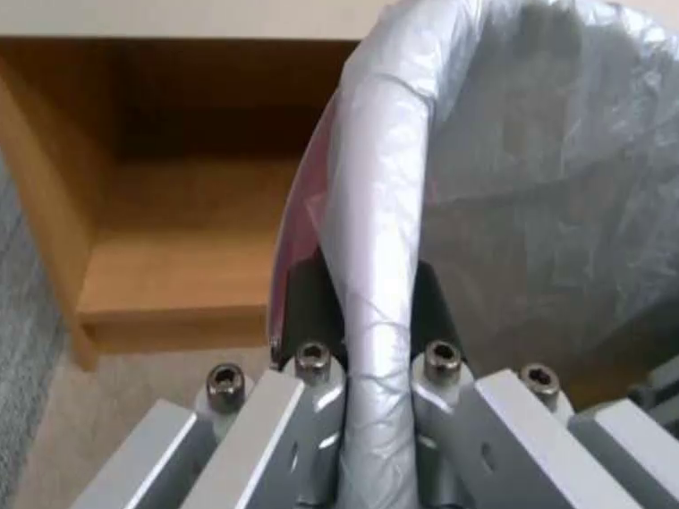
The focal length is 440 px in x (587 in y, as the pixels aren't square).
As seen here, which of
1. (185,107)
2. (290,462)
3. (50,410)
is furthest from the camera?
(185,107)

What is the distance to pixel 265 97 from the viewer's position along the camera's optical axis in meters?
0.643

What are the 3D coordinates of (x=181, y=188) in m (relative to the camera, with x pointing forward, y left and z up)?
(0.525, 0.195, 0.061)

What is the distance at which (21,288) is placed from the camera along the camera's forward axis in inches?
19.95

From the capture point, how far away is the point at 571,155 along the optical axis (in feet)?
0.474

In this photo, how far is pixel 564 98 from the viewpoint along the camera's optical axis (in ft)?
0.418

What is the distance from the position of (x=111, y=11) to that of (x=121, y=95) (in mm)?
318

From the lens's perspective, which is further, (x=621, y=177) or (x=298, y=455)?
(x=621, y=177)

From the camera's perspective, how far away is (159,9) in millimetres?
278

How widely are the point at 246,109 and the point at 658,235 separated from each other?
55.7cm

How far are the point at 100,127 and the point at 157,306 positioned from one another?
184 mm

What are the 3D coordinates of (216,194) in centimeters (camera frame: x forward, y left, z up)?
(52.5, 15.1, 5.5)

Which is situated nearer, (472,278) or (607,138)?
(607,138)

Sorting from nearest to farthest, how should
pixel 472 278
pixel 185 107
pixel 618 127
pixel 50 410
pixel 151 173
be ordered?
1. pixel 618 127
2. pixel 472 278
3. pixel 50 410
4. pixel 151 173
5. pixel 185 107

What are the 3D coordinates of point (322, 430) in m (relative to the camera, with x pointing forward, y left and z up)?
(0.092, 0.004, -0.028)

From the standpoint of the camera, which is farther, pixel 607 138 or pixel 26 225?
pixel 26 225

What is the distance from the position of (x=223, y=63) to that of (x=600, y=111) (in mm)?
563

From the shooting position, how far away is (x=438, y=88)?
0.310 ft

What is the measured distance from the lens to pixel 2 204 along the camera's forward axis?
58.3 cm

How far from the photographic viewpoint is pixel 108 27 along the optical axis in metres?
0.278

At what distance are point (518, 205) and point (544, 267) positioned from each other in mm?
35

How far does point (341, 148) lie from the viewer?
3.86 inches
